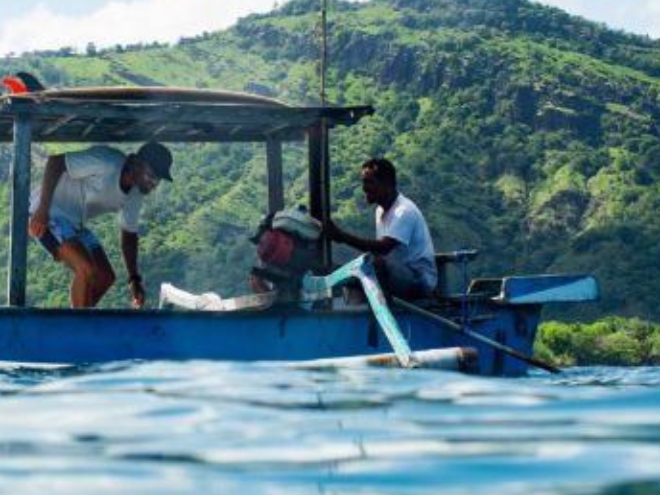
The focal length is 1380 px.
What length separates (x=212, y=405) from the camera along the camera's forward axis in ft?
18.3

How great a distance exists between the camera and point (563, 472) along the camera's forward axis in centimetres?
379

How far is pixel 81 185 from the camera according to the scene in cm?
1094

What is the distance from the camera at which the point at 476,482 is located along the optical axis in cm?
366

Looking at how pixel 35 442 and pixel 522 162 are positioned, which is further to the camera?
pixel 522 162

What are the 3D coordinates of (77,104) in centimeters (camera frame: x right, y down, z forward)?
(-193, -109, 1057)

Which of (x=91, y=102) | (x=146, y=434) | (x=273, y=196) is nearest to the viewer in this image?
(x=146, y=434)

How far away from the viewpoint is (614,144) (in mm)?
77891

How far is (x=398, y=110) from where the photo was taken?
261 ft

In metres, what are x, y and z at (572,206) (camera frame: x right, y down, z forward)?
(12.00, -2.01, 68.52)

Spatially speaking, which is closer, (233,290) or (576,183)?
(233,290)

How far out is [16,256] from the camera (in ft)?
35.0

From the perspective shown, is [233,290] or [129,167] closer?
[129,167]

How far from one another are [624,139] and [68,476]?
7728 centimetres

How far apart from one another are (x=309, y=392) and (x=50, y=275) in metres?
27.4

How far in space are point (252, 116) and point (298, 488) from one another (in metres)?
7.74

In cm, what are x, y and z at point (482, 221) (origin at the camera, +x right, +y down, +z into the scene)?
(723, -121, 6564)

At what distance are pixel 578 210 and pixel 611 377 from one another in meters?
60.4

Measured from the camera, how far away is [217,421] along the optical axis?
5005 mm

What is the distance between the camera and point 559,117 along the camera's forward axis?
7967cm

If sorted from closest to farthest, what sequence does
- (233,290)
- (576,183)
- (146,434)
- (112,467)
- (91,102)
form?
(112,467) < (146,434) < (91,102) < (233,290) < (576,183)

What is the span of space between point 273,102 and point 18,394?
16.8 ft

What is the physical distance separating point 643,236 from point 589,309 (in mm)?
5422
